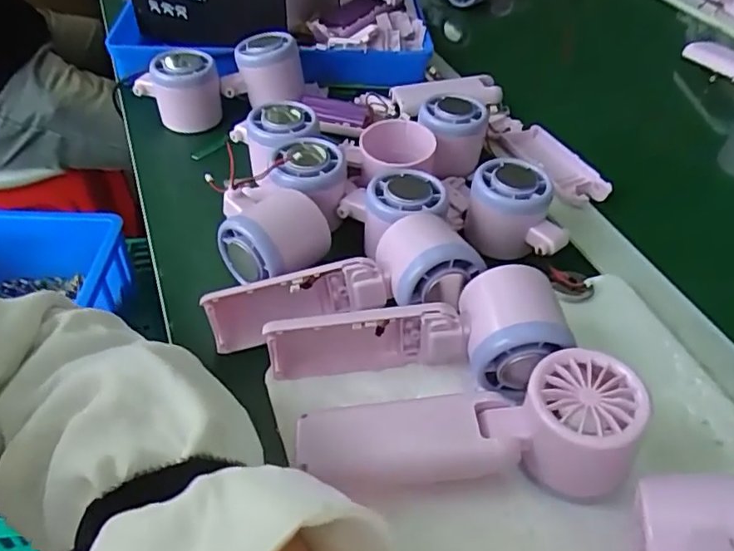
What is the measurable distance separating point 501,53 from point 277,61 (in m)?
0.640

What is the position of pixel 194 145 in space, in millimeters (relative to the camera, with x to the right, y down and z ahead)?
(-154, -116, 524)

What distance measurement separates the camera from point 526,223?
0.405 metres

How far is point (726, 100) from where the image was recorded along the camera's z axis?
0.635m

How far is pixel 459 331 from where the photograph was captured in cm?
32.2

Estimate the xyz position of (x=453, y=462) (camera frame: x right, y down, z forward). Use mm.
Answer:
(40, 87, 275)

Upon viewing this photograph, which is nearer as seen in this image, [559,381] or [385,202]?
[559,381]

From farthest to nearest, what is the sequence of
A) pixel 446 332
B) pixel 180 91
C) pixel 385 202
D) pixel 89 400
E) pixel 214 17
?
pixel 214 17 > pixel 180 91 > pixel 385 202 > pixel 446 332 > pixel 89 400

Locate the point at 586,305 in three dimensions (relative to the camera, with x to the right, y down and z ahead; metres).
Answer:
(0.143, 0.019, 0.383)

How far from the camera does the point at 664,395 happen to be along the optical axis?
0.343 meters

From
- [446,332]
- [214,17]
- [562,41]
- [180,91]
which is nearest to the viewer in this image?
[446,332]

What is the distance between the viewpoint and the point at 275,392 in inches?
13.52

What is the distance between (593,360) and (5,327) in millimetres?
274

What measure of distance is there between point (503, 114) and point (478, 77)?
42mm

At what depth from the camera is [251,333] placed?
13.85 inches

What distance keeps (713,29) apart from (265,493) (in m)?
0.881

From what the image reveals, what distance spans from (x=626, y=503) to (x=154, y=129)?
467 millimetres

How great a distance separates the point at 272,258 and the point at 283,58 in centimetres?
22.9

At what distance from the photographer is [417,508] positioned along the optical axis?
29.0cm

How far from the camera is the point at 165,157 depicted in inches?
21.61

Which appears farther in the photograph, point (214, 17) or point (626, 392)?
point (214, 17)

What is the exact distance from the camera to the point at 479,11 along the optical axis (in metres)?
0.821

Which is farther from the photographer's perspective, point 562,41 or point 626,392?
point 562,41
